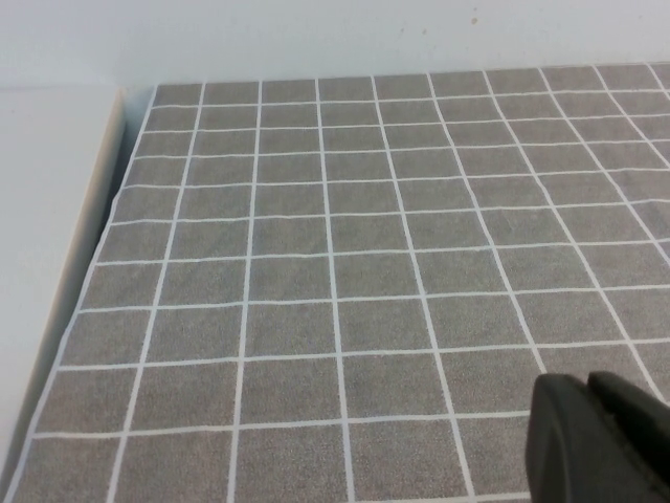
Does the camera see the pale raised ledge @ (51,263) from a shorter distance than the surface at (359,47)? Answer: Yes
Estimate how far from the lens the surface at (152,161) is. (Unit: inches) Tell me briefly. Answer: The surface at (152,161) sits about 18.8 inches away.
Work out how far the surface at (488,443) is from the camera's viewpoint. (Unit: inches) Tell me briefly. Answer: The camera is 11.0 inches from the surface at (488,443).
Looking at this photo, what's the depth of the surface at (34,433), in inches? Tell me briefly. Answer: Maybe 11.6 inches.
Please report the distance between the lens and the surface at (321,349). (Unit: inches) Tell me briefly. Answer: It's roughly 12.9 inches from the lens.
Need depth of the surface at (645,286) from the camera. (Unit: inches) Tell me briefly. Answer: Estimated at 13.8 inches.
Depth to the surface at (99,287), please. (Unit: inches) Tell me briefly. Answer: Maybe 14.6 inches.
